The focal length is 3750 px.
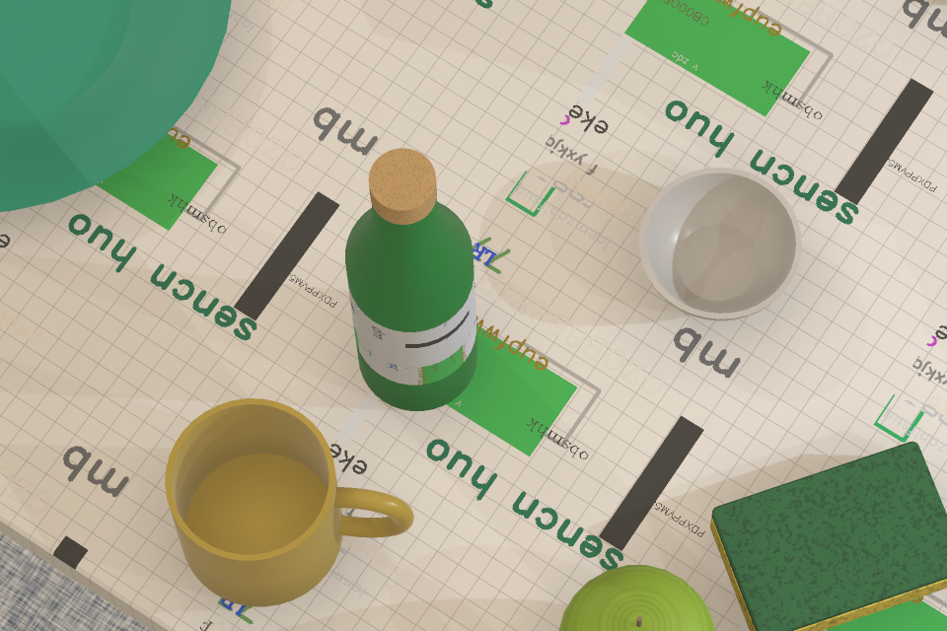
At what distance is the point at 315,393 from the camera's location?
1877 mm

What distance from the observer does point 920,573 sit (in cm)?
181.3

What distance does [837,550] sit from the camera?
1818mm

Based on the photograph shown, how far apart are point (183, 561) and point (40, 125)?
0.245 m

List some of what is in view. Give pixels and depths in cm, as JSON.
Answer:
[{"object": "bowl", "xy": [720, 244], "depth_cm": 189.7}, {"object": "mug", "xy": [265, 503], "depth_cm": 185.3}]

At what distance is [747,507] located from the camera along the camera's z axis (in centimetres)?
182.6

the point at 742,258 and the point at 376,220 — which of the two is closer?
the point at 376,220

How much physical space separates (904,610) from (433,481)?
240 mm

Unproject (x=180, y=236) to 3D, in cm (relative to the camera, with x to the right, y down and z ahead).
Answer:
(-14.9, -4.0, 190.8)

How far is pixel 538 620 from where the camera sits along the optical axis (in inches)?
72.23

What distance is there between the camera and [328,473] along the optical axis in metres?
1.805

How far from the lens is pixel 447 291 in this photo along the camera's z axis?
5.710 ft

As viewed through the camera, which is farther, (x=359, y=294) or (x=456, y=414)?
(x=456, y=414)

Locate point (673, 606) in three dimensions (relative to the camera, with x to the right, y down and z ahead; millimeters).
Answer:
(94, 137, 1767)

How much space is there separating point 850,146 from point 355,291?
0.308 m

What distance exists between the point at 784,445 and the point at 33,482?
1.226ft

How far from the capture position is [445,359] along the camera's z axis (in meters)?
1.813

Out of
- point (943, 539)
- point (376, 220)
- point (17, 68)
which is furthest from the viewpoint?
point (17, 68)
